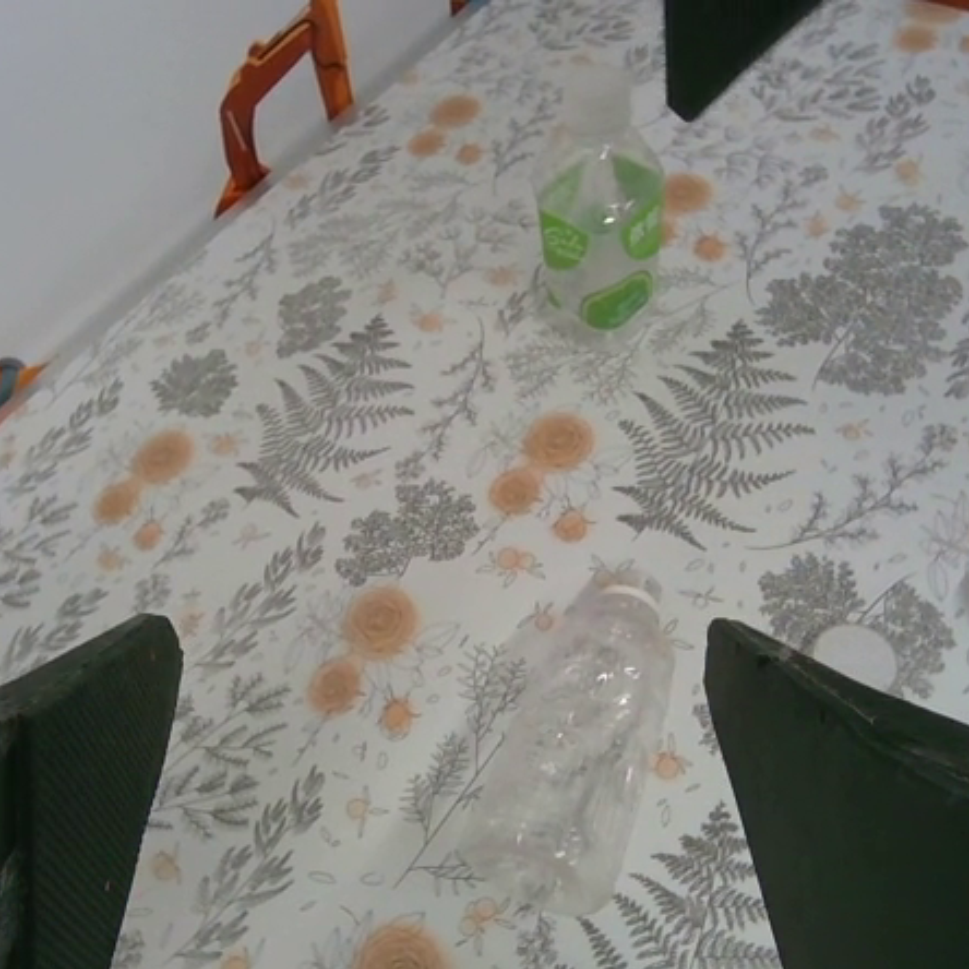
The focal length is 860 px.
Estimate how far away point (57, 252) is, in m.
0.613
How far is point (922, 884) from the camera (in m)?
0.085
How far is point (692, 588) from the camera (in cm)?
44.0
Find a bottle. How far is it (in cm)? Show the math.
Location: (596, 175)
Edges: (599, 68), (599, 330)
Span in the image = 330 - 68 = 262 px
Real span ≈ 14.1 cm
Depth = focal length × real span / span in the image = 860 × 14.1 / 262 = 46.3 cm
